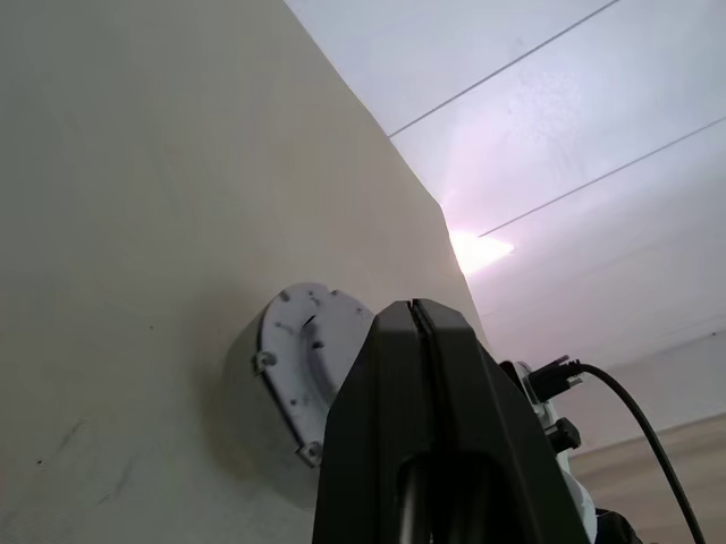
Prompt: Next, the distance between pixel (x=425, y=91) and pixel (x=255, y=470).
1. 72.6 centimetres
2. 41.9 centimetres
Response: 1

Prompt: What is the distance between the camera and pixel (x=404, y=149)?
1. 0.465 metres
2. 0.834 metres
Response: 2

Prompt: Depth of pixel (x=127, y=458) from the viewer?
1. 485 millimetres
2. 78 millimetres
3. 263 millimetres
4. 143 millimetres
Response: 4

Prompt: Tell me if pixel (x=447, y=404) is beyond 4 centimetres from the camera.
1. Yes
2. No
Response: 1

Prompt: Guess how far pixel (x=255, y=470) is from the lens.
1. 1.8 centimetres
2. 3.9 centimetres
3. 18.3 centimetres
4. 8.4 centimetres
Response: 3

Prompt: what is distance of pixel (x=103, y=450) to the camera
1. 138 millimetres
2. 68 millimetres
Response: 1

